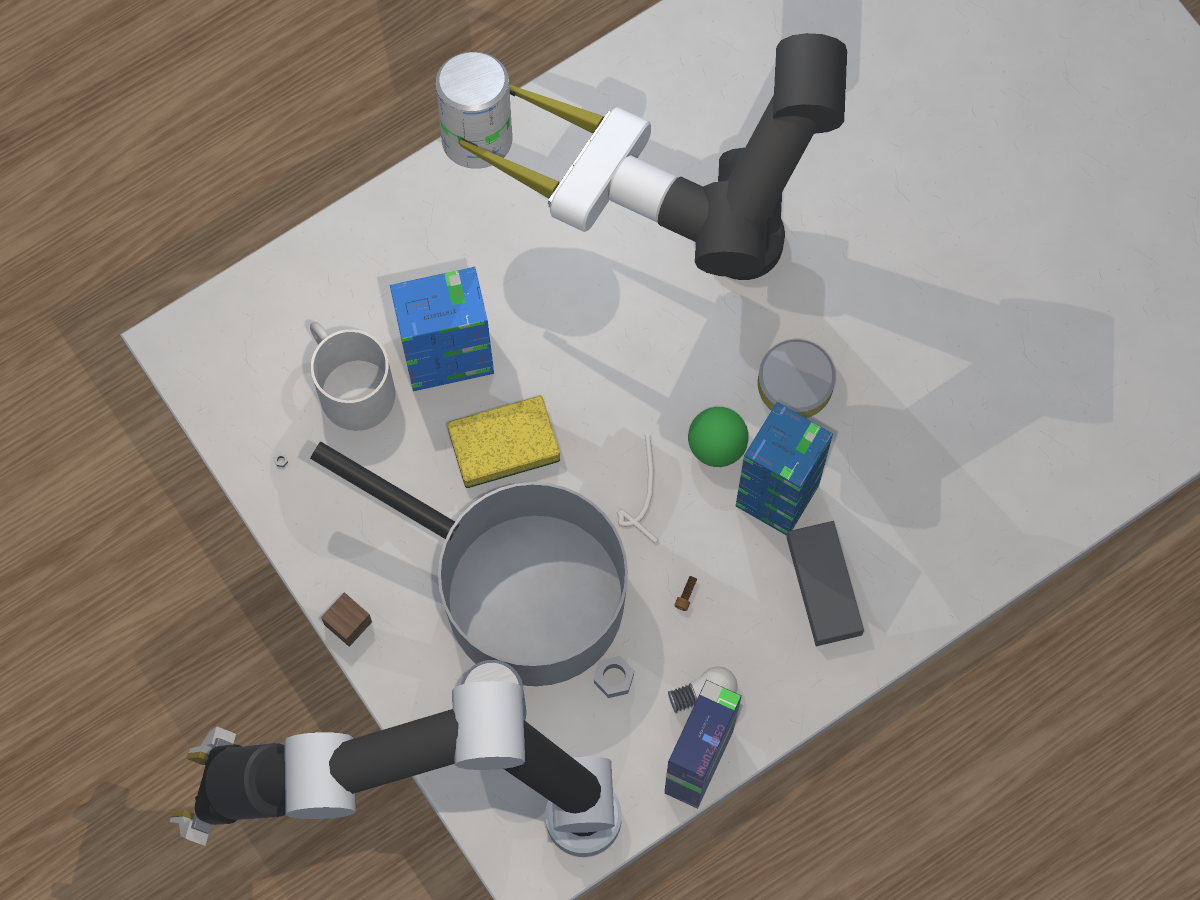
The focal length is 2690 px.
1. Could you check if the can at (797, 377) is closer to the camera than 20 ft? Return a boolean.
true
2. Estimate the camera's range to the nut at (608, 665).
Estimated at 9.5 ft.
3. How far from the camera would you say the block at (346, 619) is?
Roughly 9.5 ft from the viewpoint.
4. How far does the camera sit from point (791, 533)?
The depth is 9.6 ft.
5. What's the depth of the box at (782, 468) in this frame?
9.1 ft, roughly.
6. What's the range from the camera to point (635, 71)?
It's about 10.3 ft away.
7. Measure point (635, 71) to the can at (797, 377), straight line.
Roughly 1.4 ft in a straight line.
